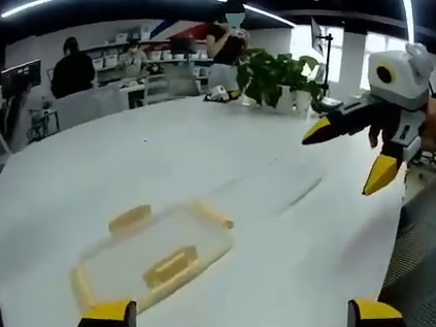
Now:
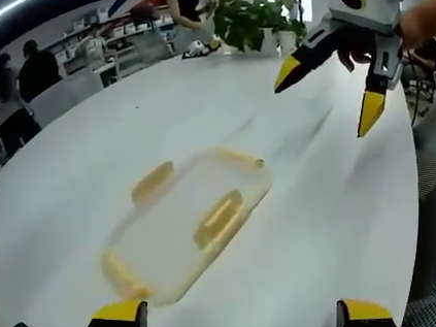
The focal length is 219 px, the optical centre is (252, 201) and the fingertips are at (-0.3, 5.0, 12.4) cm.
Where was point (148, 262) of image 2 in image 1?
[106, 287]
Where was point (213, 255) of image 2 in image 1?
[159, 297]
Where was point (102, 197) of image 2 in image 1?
[88, 218]
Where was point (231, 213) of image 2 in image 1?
[182, 265]
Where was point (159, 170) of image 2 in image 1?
[137, 210]
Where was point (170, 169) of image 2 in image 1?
[148, 212]
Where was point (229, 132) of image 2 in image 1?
[215, 187]
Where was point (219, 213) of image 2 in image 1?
[171, 262]
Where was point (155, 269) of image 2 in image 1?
[109, 294]
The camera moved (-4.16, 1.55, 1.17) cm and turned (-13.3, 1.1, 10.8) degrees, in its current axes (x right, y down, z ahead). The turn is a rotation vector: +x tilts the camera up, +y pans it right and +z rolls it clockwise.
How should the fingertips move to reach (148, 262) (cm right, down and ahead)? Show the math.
In image 1: (106, 287)
Lens distortion: too large to triangulate
Estimated depth ≈ 18.0 cm
Right of the camera ≈ -9.6 cm
Down from the camera ≈ 5.6 cm
From the fingertips = (right, down, depth) - fingertips = (-9.6, 5.6, 18.0) - (-0.3, 5.0, 12.4) = (-9.3, 0.6, 5.6) cm
Would closing now pinch that exact spot? no
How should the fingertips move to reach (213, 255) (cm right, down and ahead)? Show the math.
In image 1: (159, 297)
Lens distortion: too large to triangulate
Estimated depth ≈ 18.3 cm
Right of the camera = (x - centre x) × depth / focal length = (213 - 252) × 18.3 / 219 = -3.3 cm
Down from the camera = (y - centre y) × depth / focal length = (255 - 201) × 18.3 / 219 = 4.5 cm
From the fingertips = (right, down, depth) - fingertips = (-3.3, 4.5, 18.3) - (-0.3, 5.0, 12.4) = (-3.0, -0.5, 5.9) cm
Would closing now pinch that exact spot? no
